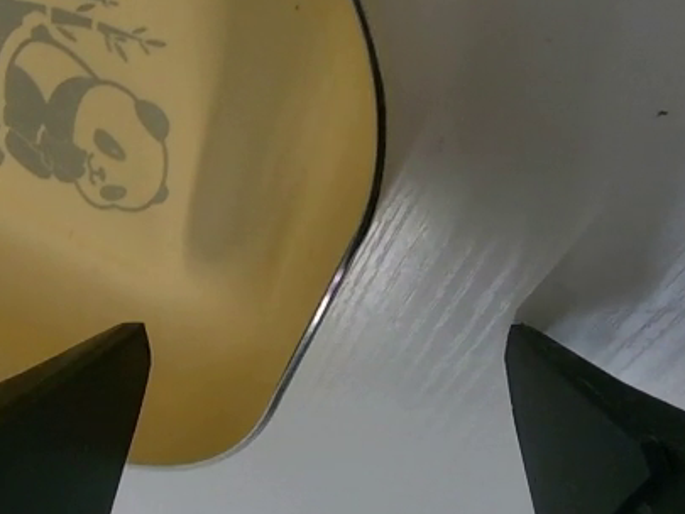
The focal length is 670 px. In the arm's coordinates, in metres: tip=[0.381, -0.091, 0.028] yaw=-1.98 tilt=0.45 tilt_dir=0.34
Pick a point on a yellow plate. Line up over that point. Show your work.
Yellow plate: pixel (49, 144)
Where the gripper would land: (342, 310)
Error right in the picture ≈ -0.071 m
Error up in the picture ≈ 0.036 m
Picture right, in the arm's axes = (cos(yaw), sin(yaw)) = (cos(-1.98), sin(-1.98)) = (-0.398, -0.917)
Picture up, in the arm's axes = (-sin(yaw), cos(yaw)) = (0.917, -0.398)
Move = error right × picture right + error up × picture up = -0.071 × (-0.398, -0.917) + 0.036 × (0.917, -0.398) = (0.061, 0.051) m
Goal = tip + move = (0.381, -0.091) + (0.061, 0.051) = (0.442, -0.040) m
Distance to move = √(0.061² + 0.051²) = 0.080 m
Lined up before moving (within 0.02 m)? 0.080 ≥ 0.02, so no
